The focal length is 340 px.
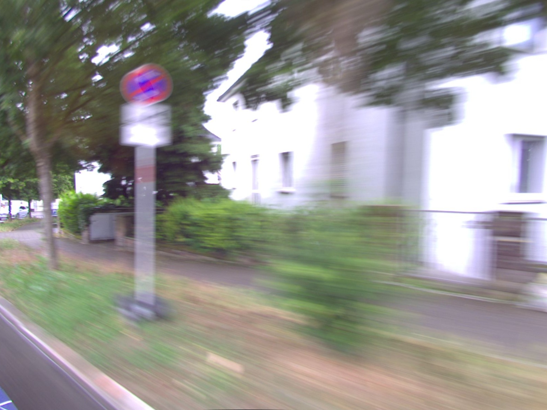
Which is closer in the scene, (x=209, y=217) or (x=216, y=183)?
(x=209, y=217)

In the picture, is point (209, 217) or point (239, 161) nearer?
point (209, 217)

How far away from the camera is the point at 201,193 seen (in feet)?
35.7

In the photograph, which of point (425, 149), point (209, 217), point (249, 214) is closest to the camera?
point (425, 149)

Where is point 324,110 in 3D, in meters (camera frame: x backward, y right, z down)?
(-2.82, 0.41, -0.75)

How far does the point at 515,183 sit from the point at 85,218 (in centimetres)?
1387

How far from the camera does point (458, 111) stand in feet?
15.1

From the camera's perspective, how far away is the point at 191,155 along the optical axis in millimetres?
10325

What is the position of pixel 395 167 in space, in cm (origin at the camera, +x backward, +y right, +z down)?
(-735, 252, -75)

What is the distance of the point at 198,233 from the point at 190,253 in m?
0.57

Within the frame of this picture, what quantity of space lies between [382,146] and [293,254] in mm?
2987

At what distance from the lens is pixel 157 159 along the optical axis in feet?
33.0

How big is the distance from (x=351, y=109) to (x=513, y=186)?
6672 mm

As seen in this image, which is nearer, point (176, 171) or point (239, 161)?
point (176, 171)

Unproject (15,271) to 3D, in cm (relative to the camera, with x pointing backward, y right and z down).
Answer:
(-692, -555, 139)

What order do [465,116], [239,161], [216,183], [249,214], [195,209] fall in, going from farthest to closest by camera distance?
[239,161]
[216,183]
[195,209]
[249,214]
[465,116]

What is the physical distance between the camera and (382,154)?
7.69 metres

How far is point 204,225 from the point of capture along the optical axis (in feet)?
28.8

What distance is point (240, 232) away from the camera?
8218mm

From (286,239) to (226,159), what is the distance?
5.53 metres

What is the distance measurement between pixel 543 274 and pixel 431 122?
9.83 feet

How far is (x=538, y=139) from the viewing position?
798 cm

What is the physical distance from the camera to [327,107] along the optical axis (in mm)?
2885
